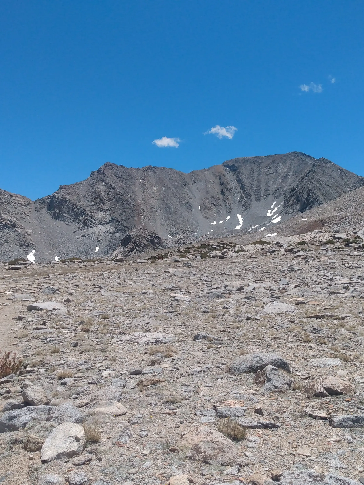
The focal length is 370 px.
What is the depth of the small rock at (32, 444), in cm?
486.7
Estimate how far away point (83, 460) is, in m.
4.51
